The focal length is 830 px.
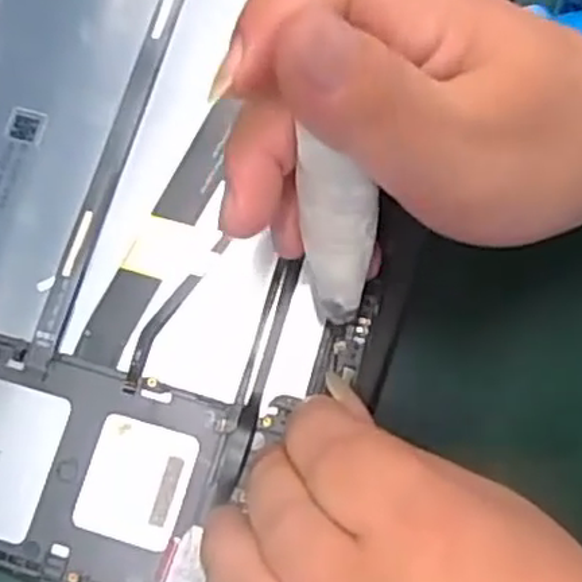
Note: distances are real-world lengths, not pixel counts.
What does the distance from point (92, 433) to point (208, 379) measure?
36 mm

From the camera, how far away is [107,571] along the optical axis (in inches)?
8.89

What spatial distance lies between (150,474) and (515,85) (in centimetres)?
14.0

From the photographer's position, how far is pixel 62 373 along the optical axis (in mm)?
239

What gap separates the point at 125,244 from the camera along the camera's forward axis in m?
0.249

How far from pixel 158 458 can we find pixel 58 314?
5.1 cm

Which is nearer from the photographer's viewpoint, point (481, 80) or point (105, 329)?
point (481, 80)

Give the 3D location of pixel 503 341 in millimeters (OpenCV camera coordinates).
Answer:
(70, 17, 273)

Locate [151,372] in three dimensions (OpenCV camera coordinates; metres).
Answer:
(-0.040, 0.023, 0.239)

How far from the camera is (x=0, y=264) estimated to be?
0.815ft

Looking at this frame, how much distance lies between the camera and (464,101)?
178mm

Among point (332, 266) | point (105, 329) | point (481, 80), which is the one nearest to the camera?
point (481, 80)

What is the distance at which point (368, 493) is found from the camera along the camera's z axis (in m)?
0.185

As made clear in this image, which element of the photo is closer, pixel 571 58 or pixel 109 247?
pixel 571 58

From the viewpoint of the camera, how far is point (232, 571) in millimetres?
197

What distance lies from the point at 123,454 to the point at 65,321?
4.2cm

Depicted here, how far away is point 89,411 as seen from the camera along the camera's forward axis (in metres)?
0.237

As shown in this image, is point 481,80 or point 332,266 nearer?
point 481,80

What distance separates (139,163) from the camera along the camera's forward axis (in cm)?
25.4

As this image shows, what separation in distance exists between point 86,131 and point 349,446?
0.132 meters

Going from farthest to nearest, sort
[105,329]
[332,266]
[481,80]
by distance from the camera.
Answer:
[105,329] > [332,266] > [481,80]

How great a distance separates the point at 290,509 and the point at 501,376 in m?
0.105

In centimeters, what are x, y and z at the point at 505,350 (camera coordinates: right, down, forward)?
(7.0, 2.0, 27.2)
